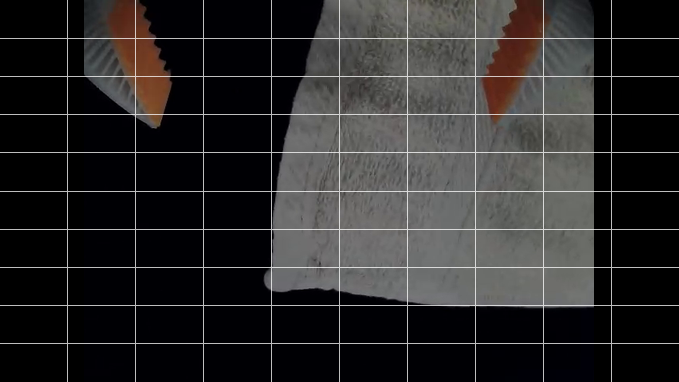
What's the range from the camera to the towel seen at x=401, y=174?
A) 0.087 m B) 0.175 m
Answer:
B
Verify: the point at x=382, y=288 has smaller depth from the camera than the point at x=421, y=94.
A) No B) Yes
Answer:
A
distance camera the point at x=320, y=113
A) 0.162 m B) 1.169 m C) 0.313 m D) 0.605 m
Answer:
A
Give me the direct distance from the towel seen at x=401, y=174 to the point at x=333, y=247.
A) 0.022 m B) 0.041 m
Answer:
B
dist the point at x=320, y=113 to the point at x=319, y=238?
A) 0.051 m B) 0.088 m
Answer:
A
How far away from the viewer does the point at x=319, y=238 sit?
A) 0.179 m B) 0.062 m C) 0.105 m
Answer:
A
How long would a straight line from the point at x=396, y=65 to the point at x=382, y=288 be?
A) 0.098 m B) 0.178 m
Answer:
A
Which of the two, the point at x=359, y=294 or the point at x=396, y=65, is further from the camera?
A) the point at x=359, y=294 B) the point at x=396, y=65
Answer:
A
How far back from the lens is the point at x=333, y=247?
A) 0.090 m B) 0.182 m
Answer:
B
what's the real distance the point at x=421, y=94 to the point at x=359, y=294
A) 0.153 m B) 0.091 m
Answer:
B
